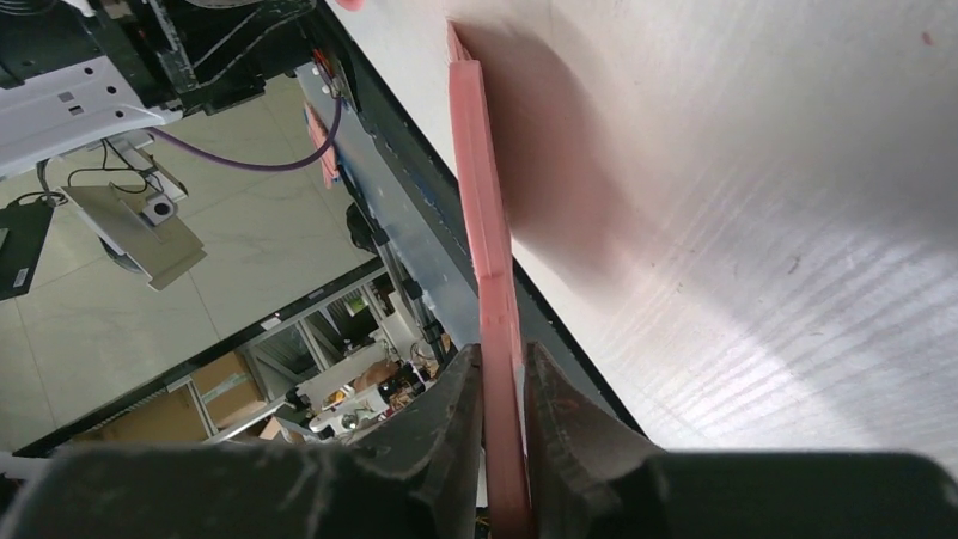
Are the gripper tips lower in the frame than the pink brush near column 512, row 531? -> no
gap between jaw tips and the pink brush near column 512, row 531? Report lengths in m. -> 0.055
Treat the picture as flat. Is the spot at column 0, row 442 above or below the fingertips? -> below
